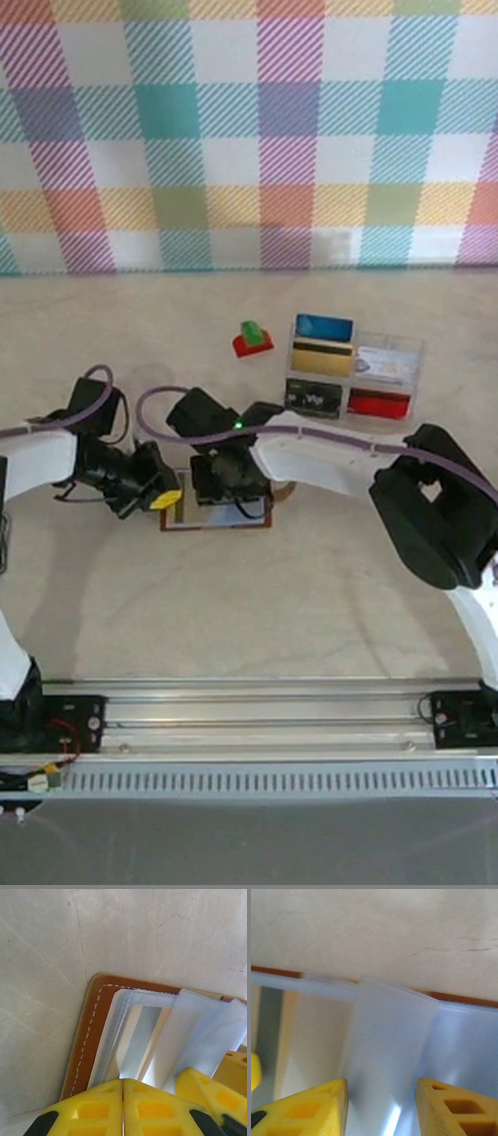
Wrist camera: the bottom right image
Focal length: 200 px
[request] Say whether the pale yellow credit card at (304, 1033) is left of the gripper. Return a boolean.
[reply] true
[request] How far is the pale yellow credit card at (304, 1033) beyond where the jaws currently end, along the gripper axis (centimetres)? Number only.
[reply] 2.1
